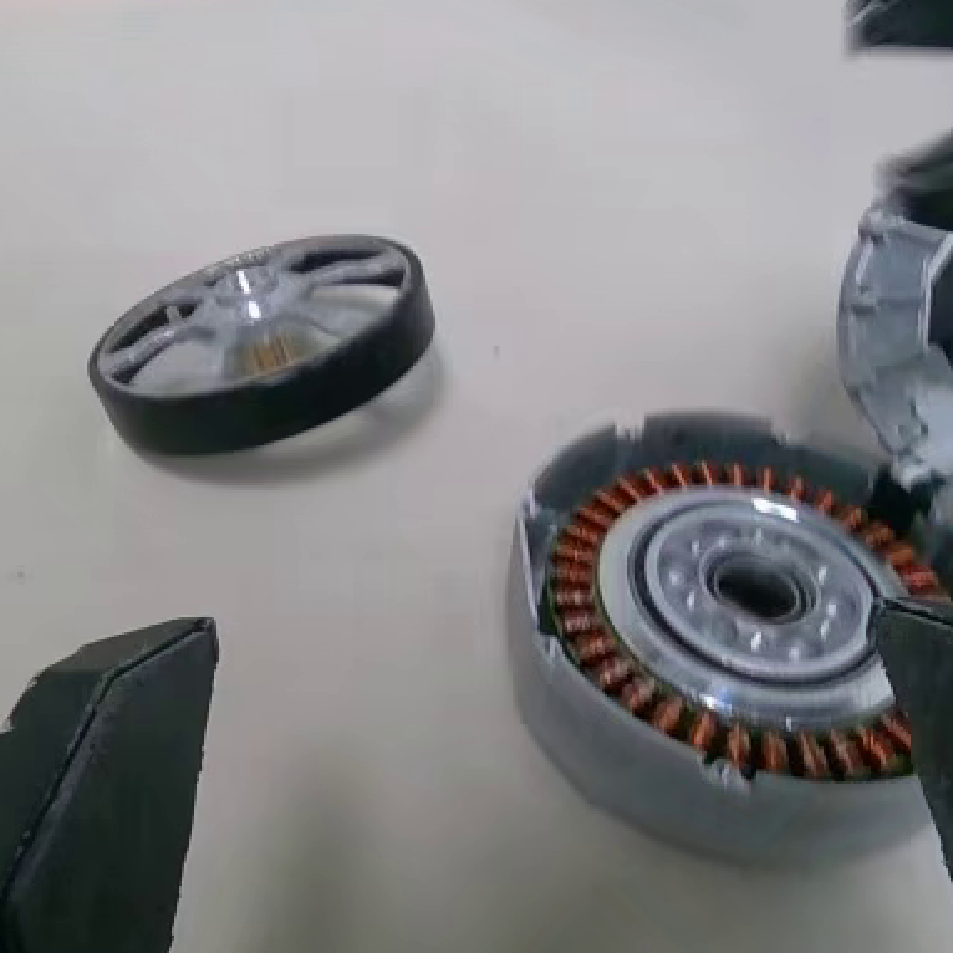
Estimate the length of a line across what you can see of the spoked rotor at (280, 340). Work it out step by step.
True size ≈ 6.8 cm
Edge pixels: (99, 401), (425, 292)
Apparent size = √((425 - 99)² + (401 - 292)²) = 344 px
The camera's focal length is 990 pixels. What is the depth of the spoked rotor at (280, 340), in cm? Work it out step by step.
Depth = focal length · true size / apparent size = 990 · 6.8 / 344 = 19.6 cm
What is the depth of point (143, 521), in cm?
19.6
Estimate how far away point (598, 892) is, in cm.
14.8
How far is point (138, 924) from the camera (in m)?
0.076
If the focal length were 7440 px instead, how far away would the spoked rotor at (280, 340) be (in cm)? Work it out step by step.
Depth = focal length · true size / apparent size = 7440 · 6.8 / 344 = 147.1 cm
